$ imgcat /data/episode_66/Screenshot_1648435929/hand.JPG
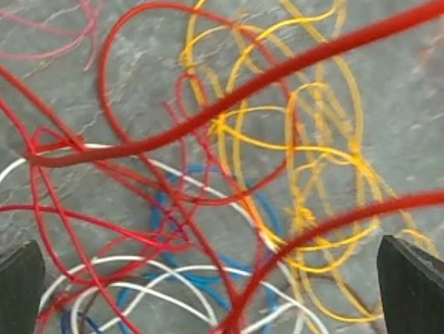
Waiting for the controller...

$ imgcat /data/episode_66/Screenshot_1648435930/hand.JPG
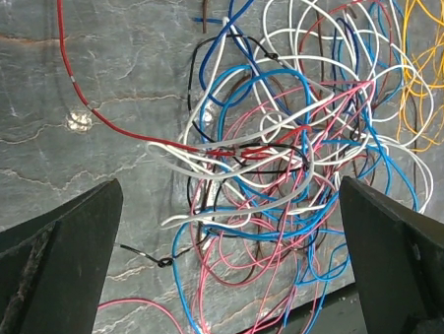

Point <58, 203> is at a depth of 18.5 cm.
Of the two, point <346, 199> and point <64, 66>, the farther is point <64, 66>.
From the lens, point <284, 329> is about 30.4 cm away.
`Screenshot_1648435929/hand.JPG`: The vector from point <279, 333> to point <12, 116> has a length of 17.1 cm.
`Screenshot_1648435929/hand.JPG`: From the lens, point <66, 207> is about 26.8 cm away.
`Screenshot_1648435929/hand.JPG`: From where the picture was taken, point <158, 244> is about 27.5 cm away.
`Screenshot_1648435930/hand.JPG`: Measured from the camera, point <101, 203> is 13.0 cm away.
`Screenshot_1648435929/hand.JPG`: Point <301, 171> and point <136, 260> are 12.1 cm apart.
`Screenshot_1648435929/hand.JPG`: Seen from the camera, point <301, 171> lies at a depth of 34.8 cm.
